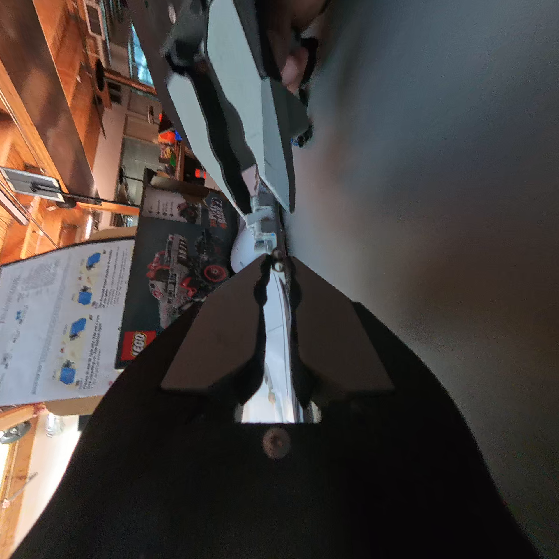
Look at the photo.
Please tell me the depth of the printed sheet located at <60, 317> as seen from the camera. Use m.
Roughly 0.42 m.
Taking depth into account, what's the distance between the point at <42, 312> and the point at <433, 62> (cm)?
Roughly 63 cm.
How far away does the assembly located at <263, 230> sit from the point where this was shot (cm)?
Roughly 14 cm.
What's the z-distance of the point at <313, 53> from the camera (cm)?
Roughly 19 cm.
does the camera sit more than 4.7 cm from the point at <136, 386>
Yes.
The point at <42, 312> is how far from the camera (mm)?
Roughly 434 mm.
